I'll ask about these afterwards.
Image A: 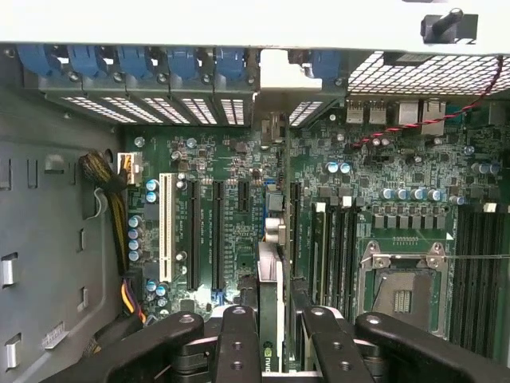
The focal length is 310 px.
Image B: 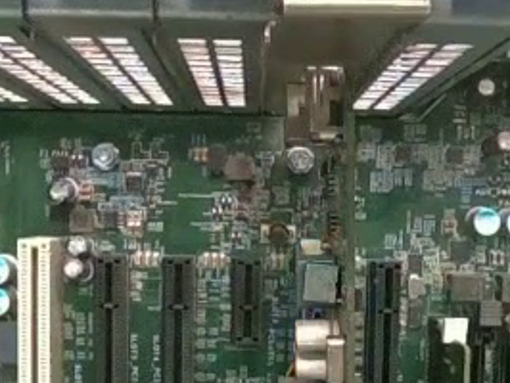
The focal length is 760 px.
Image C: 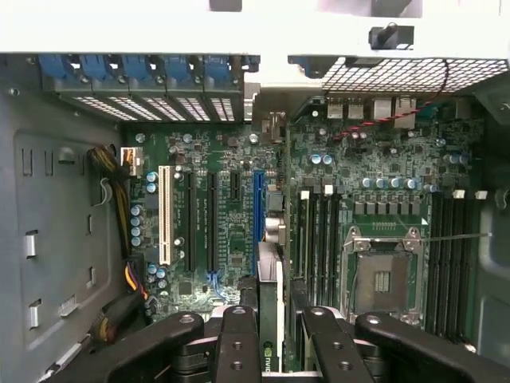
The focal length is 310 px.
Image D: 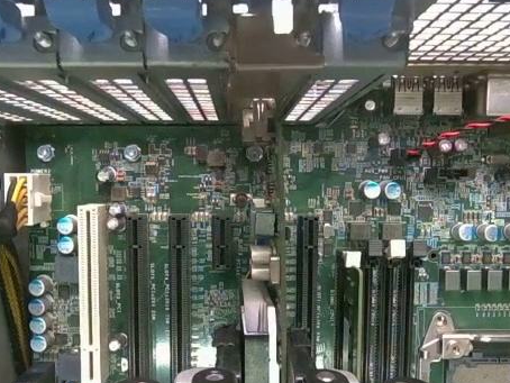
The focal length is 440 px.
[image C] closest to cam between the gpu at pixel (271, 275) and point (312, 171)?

In the depth comparison of the gpu at pixel (271, 275) and point (312, 171), the closer one is the gpu at pixel (271, 275).

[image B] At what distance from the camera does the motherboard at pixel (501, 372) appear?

Relative to the camera, the motherboard at pixel (501, 372) sits at a depth of 9 in.

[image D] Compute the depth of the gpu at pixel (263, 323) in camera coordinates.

The distance between the lens and the gpu at pixel (263, 323) is 5 in.

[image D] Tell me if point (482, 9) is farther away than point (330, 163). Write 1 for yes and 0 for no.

0

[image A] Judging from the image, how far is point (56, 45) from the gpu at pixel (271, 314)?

The vector from point (56, 45) to the gpu at pixel (271, 314) has a length of 6 in.

